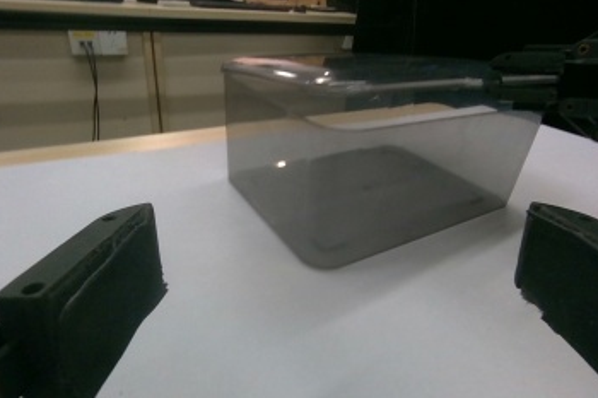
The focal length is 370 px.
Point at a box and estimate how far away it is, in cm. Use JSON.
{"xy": [378, 147], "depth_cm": 21.4}
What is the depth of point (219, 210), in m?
0.30
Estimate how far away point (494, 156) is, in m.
0.28
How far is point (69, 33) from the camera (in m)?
1.15
